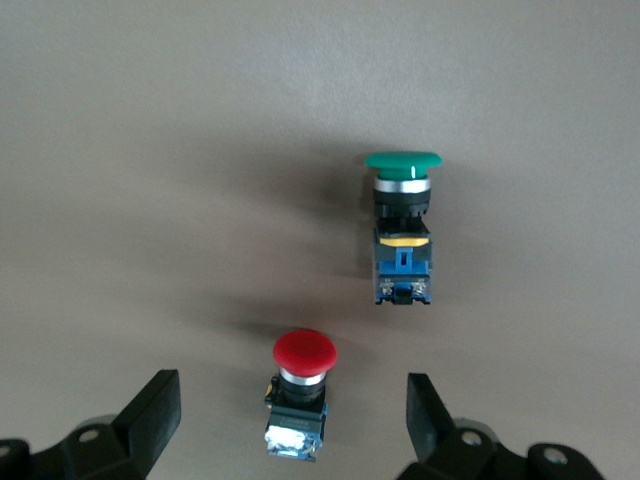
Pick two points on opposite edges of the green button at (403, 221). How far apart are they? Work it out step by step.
True size ≈ 7.9 cm
Endpoints: (403, 151), (403, 304)
Apparent size = 304 - 151 = 153 px
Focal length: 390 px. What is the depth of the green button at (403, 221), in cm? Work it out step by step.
Distance = focal length * true size / apparent size = 390 * 7.9 / 153 = 20.1 cm
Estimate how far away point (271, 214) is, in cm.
23.1
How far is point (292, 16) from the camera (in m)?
0.200
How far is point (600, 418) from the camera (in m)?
0.253
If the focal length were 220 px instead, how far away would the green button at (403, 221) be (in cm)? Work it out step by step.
Distance = focal length * true size / apparent size = 220 * 7.9 / 153 = 11.4 cm
